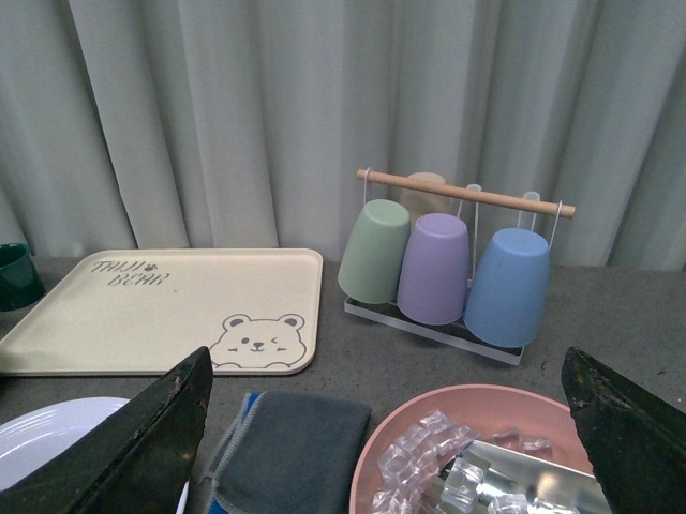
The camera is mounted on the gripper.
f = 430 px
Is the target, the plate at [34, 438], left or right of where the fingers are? Left
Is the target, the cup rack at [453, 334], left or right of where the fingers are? Right
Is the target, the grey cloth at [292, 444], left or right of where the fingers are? Left
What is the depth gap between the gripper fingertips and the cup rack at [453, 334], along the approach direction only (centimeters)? 32.2 centimeters
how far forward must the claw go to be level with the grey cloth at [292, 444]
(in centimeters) 17.2 centimeters
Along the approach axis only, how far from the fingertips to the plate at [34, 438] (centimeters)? 18.5 centimeters
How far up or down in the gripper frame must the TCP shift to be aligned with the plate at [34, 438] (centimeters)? 27.4 centimeters down
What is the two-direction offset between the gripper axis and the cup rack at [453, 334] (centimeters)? 12.3 centimeters right and 26.0 centimeters down
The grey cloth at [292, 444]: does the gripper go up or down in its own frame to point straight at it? Down
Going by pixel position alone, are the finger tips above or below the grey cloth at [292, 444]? Above
